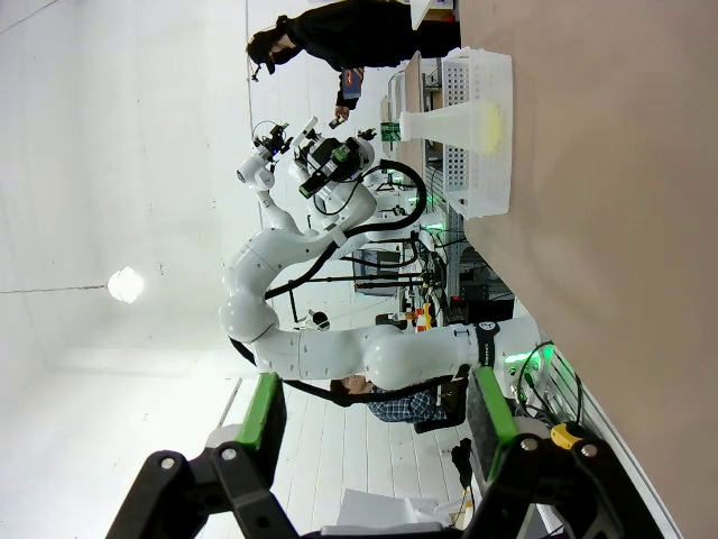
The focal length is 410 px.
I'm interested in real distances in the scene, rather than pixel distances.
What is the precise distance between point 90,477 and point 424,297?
9.602 feet

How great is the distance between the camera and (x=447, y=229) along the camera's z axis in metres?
1.842

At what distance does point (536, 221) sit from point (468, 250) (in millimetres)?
1500

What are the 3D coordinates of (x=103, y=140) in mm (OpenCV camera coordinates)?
(-3238, -1673, 4162)

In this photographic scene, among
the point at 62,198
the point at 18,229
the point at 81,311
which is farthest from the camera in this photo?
the point at 81,311

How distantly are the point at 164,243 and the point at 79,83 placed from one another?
2.458m

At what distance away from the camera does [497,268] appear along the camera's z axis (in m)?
0.743

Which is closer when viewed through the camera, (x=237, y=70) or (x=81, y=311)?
(x=237, y=70)

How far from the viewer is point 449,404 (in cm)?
249.6

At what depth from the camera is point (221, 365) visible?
411.7 cm

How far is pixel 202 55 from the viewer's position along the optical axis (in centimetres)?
394.5

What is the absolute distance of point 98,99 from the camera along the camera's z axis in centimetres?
395.8

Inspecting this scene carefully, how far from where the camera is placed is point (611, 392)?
35.2 cm

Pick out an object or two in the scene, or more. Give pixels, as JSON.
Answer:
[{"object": "flask", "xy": [449, 125]}]

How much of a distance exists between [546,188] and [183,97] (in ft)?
15.497

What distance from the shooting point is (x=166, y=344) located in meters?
4.520

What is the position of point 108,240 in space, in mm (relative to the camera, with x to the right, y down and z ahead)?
(-3361, -444, 4625)

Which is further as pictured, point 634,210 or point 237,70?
point 237,70
